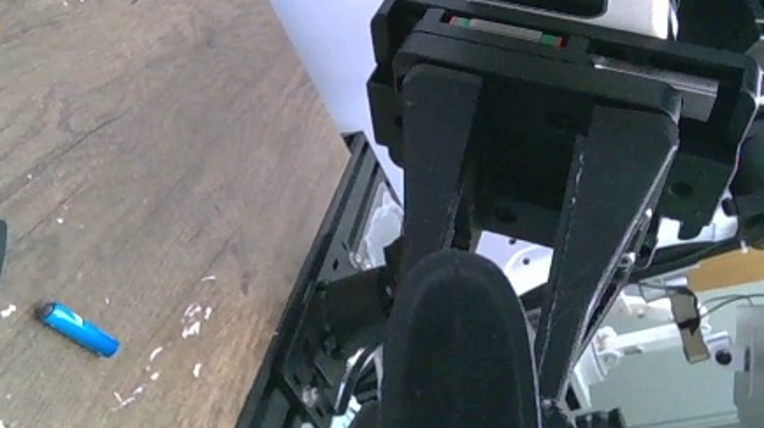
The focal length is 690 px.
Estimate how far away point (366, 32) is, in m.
0.787
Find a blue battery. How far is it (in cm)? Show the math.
Pixel: (55, 314)
Edges: (39, 305), (115, 352)
Apparent size = √((115 - 39)² + (352 - 305)²) = 89 px
Real size ≈ 4.4 cm
Depth = focal length × real size / apparent size = 690 × 4.4 / 89 = 34.1 cm
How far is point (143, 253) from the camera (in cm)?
41.4
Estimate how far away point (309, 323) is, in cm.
55.5
